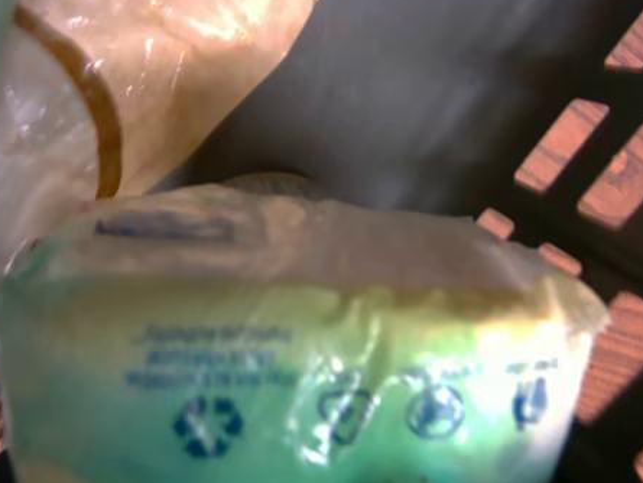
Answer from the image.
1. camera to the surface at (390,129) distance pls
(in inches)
Roughly 6.9 in.
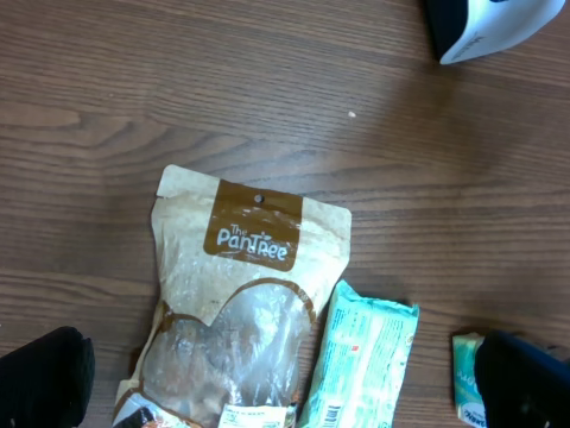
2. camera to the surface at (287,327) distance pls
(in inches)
Roughly 11.6 in.
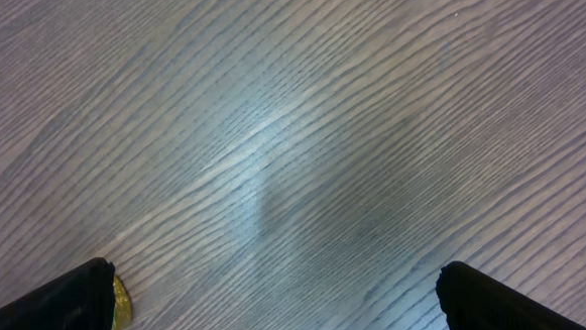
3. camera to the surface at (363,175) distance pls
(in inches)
Roughly 10.7 in.
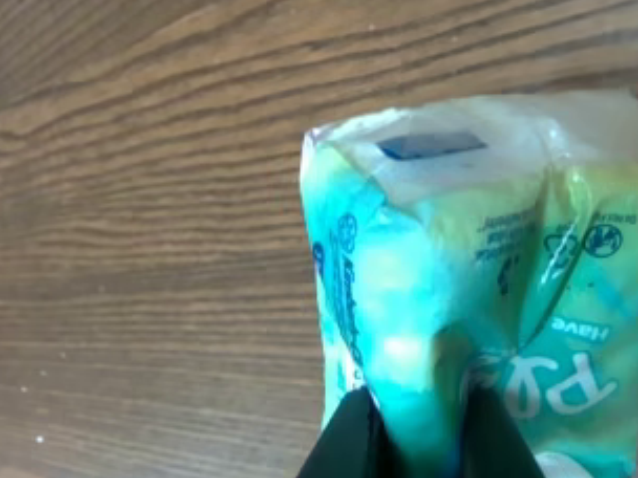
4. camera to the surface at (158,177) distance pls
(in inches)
Roughly 9.1 in.
